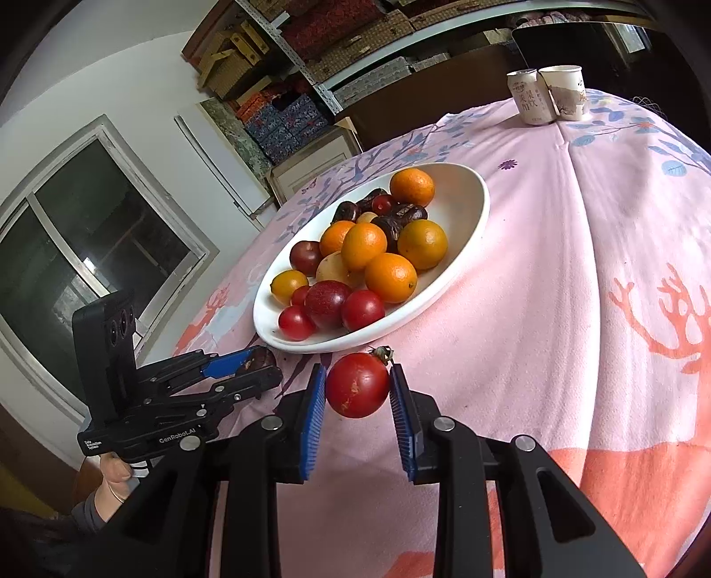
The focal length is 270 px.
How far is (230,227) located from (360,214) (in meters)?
1.36

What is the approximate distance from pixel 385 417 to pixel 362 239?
4.97 inches

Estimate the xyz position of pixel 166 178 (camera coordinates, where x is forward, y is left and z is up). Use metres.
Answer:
(1.086, 1.020, 0.665)

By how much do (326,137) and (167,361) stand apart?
132.1 cm

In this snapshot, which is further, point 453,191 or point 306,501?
point 453,191

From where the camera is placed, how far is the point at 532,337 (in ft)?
0.42

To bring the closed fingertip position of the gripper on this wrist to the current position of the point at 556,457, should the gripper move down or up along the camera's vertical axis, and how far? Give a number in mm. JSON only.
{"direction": "down", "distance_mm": 30}

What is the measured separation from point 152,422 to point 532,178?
37.6cm

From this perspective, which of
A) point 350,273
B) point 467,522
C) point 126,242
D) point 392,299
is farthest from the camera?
point 126,242

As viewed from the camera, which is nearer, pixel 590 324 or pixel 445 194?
pixel 590 324

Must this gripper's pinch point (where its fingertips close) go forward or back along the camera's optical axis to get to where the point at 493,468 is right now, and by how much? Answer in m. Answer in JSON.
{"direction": "back", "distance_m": 0.068}

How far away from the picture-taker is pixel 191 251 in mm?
1312

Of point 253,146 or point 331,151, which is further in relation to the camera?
point 253,146

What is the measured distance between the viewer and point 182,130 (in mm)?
1109

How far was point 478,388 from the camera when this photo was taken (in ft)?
0.43

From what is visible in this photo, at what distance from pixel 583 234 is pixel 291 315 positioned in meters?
0.23

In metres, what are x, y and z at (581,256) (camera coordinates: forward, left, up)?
(0.135, -0.148, 0.031)

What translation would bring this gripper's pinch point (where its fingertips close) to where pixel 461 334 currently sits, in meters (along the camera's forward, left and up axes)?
(0.031, -0.063, 0.017)

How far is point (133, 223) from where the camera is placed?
1071mm

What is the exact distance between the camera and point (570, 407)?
0.09 meters

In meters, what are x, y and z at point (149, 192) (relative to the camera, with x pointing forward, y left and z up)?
(1.078, 1.134, 0.601)

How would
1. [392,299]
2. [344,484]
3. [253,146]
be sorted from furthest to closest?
1. [253,146]
2. [392,299]
3. [344,484]

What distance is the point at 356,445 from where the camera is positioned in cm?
14.7

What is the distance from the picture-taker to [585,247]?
0.14 m

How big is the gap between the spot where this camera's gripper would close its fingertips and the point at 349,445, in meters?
0.05

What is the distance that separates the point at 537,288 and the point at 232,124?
1.86 m

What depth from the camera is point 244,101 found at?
125.3 cm
